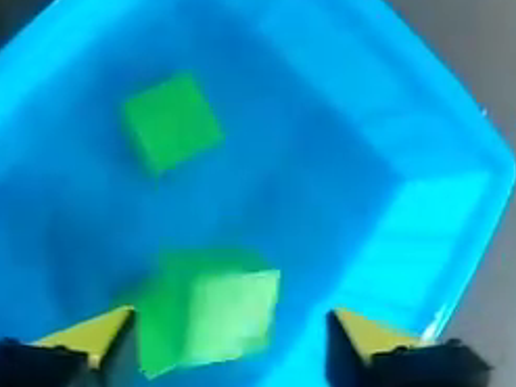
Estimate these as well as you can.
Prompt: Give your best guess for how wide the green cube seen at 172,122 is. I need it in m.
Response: 0.031

